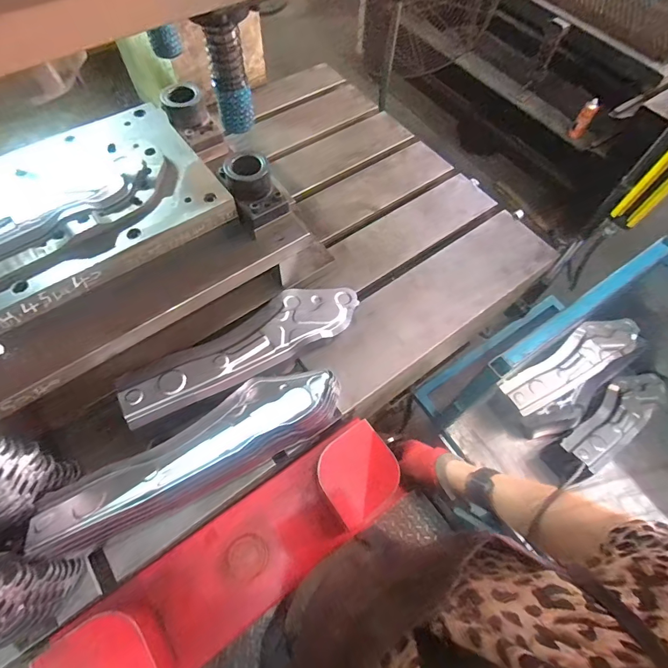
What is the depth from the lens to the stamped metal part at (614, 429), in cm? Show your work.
Edge pixels: (573, 455), (661, 377)
Actual span across the line of sight: about 32.3 cm
Span in pixels = sqrt((661 - 573)^2 + (455 - 377)^2) = 118 px
Focal length: about 390 px
Distance from the camera = focal length * actual span / span in pixels = 390 * 32.3 / 118 = 106.8 cm
